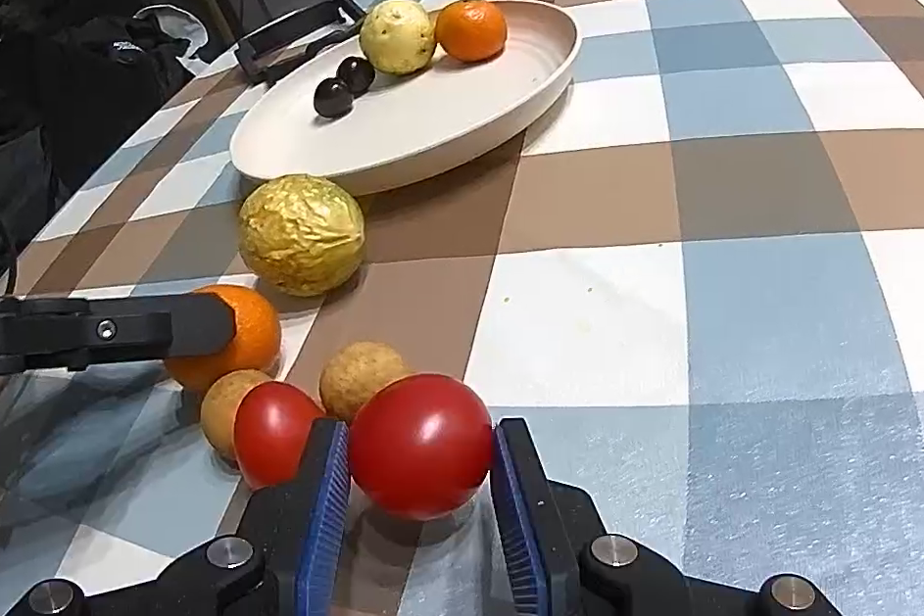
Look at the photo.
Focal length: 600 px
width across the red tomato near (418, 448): 1.3in
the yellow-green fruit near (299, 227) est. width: 1.9in
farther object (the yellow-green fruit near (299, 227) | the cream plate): the cream plate
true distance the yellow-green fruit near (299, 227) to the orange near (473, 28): 7.8in
